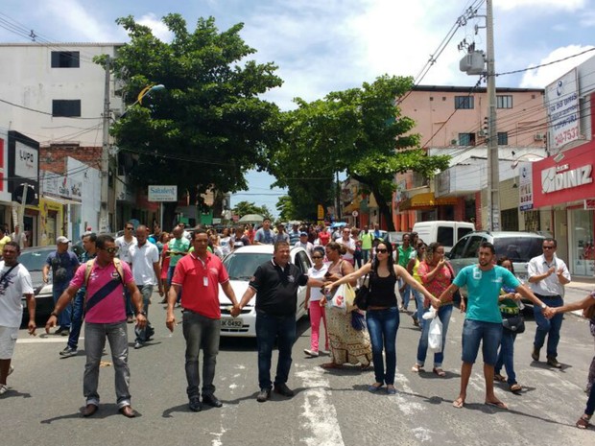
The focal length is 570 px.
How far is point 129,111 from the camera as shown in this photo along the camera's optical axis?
32.9 metres

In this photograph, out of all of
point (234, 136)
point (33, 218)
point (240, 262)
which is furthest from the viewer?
point (234, 136)

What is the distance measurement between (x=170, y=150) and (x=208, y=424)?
31.7 m

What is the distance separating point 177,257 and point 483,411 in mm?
8086

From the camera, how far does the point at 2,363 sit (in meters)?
6.40

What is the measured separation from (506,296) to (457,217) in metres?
29.5

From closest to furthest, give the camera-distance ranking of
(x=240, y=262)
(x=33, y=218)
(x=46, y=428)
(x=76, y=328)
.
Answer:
(x=46, y=428) < (x=76, y=328) < (x=240, y=262) < (x=33, y=218)

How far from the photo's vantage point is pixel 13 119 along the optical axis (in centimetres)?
4022

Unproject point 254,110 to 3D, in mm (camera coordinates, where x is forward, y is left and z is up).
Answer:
(35094, 2608, 6857)

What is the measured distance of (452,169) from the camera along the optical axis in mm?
31641

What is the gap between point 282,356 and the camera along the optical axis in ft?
20.6

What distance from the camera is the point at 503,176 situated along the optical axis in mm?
30859

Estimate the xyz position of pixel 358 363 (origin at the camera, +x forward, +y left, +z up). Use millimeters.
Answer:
(7520, -797, -1833)

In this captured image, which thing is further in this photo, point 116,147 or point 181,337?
point 116,147

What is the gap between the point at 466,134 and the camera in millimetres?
48281

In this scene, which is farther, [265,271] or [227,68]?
[227,68]

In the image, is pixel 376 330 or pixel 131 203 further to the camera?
pixel 131 203

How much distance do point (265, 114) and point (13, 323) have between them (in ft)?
99.7

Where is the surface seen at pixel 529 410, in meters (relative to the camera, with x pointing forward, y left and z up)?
(5.88, -2.37, -1.92)

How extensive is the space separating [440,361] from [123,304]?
4.00m

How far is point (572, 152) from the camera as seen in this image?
1998cm

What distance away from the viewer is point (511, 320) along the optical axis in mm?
6715

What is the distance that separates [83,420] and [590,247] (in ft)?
61.7
